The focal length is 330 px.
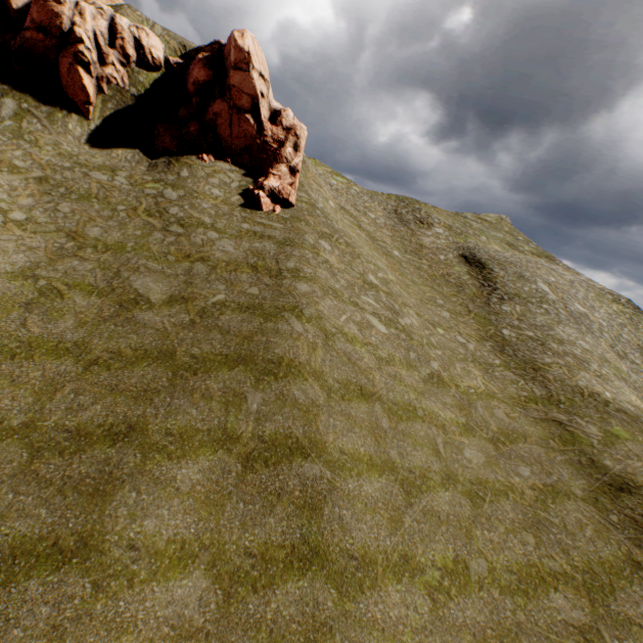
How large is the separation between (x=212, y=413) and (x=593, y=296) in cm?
4623

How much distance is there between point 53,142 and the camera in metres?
19.3

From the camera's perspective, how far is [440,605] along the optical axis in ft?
31.8

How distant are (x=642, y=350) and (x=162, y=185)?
46544mm

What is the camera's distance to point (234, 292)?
15.9 metres

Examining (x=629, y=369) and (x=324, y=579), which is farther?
(x=629, y=369)

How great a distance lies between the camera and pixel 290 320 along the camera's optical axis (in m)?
15.1

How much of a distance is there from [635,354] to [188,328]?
137 feet

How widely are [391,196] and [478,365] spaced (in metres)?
35.2

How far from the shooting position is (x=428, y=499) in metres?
12.2

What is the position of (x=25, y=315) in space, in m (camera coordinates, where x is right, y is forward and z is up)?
(-11.34, 12.42, 0.24)

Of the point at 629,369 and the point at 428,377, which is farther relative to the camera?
the point at 629,369

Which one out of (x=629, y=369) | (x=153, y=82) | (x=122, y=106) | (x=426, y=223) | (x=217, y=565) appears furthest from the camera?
(x=426, y=223)

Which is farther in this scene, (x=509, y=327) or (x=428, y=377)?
(x=509, y=327)

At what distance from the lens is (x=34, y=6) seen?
19.2 m

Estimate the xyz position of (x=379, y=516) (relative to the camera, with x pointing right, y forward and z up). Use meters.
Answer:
(1.94, 10.92, -6.51)

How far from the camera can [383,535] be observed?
10547 mm

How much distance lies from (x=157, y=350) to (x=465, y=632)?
1356cm

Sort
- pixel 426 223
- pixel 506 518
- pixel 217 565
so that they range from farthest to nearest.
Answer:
pixel 426 223, pixel 506 518, pixel 217 565

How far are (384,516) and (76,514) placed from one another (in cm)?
904

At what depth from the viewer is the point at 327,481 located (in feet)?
35.9

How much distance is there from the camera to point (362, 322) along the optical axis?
18.3 metres

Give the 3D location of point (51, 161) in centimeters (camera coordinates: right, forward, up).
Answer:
(-1521, 1833, 905)
